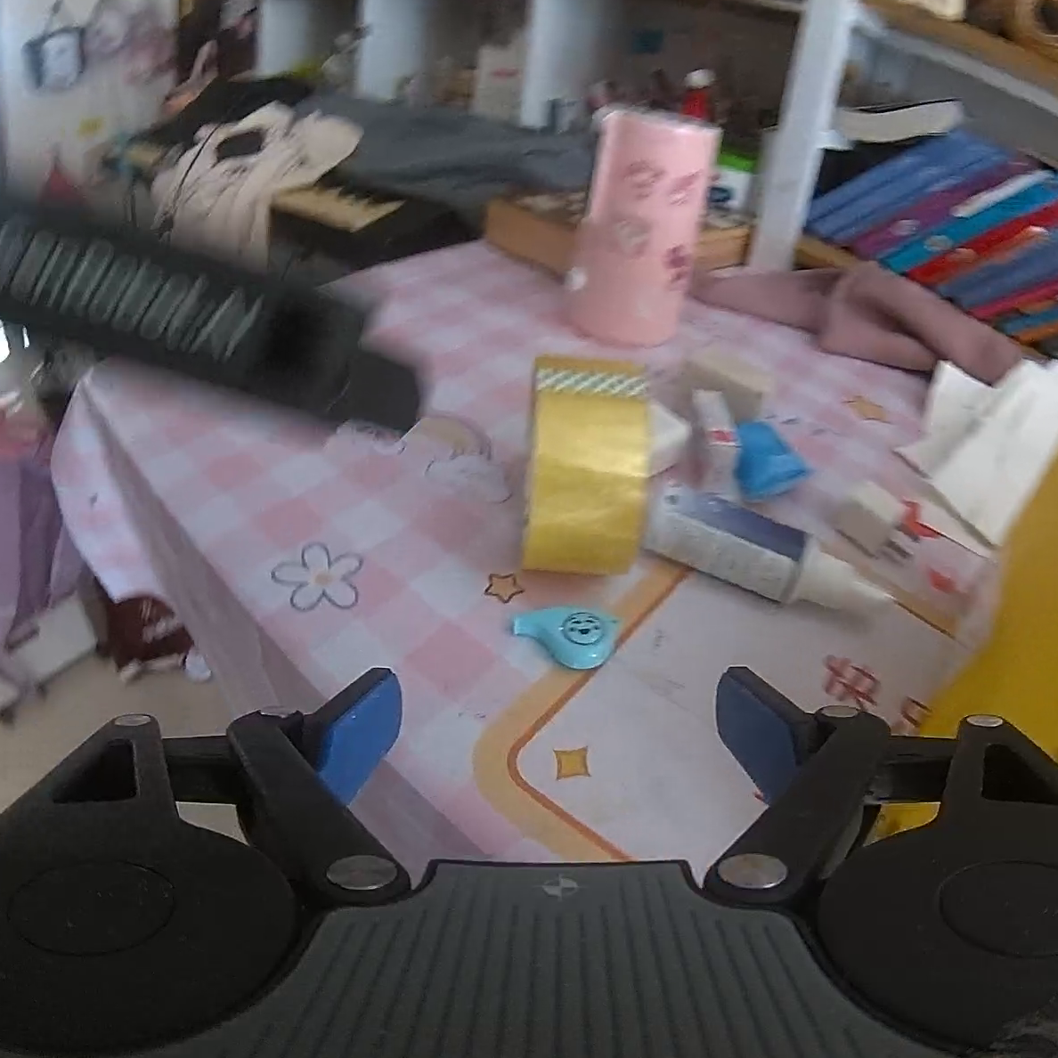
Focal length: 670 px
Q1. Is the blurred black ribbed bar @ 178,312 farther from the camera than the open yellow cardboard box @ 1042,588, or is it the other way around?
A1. The open yellow cardboard box, it's more distant.

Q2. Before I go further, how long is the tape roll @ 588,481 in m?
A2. around 0.085 metres

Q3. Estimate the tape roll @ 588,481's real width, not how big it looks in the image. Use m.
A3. About 0.045 metres.

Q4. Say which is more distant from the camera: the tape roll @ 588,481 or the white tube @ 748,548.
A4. The white tube is further.

